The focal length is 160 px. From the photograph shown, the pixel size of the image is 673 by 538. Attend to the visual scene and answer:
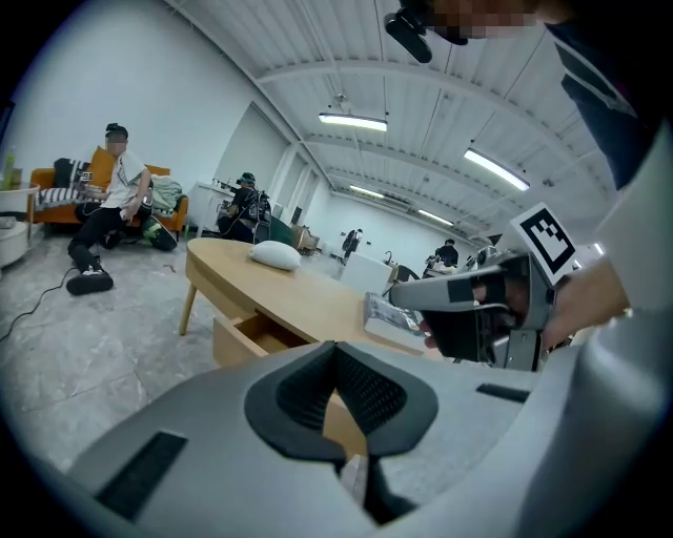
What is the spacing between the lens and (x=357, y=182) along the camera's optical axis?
451.2 centimetres

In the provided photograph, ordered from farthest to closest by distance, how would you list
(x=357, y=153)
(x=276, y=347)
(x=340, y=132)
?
(x=357, y=153) → (x=340, y=132) → (x=276, y=347)

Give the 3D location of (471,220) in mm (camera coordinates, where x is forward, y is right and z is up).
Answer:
(3796, 4045, 1361)

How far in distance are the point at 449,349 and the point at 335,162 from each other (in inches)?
200.12

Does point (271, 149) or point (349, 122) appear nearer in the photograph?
point (349, 122)

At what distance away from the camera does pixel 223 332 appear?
231 mm

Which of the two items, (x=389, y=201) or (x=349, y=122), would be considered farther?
(x=389, y=201)

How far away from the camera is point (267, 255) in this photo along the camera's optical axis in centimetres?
56.7

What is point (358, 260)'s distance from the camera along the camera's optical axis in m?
2.58

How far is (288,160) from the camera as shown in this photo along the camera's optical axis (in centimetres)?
334.4

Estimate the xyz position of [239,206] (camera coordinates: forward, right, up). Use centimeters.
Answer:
(164.4, -114.7, 70.1)

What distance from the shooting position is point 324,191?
484.2cm

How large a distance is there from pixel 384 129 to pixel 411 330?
9.044 feet

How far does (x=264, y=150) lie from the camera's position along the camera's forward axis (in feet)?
9.01

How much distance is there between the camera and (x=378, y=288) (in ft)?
8.39

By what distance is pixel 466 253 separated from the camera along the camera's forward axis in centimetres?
437.7

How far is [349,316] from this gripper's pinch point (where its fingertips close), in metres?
0.33

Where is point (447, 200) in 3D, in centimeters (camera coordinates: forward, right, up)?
(371.2, 310.3, 183.0)

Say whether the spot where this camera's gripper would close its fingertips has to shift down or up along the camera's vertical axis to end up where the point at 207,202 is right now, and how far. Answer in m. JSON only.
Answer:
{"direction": "up", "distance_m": 0.907}

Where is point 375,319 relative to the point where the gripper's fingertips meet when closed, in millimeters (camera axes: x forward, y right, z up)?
(264, 90, -82)

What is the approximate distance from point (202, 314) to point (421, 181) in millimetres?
4657

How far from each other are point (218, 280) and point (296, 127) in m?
3.90

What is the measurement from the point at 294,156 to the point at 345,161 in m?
1.38

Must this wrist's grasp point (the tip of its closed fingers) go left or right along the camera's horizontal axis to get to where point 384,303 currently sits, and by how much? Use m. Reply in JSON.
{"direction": "right", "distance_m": 0.156}

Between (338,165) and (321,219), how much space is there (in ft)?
5.73

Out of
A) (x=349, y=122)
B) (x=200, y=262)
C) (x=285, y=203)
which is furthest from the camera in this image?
(x=285, y=203)
